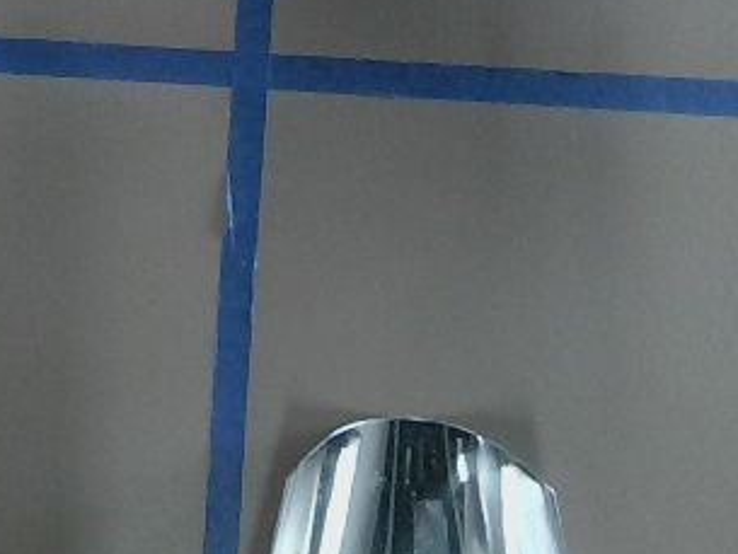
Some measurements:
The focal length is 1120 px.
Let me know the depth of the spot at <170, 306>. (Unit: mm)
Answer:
306 mm
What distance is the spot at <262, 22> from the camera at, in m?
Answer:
0.308 m
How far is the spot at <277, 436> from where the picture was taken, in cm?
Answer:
31.1 cm
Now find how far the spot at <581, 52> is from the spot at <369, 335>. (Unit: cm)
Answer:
9.8 cm
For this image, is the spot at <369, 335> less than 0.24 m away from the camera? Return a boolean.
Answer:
false
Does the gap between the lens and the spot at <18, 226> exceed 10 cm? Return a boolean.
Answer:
true
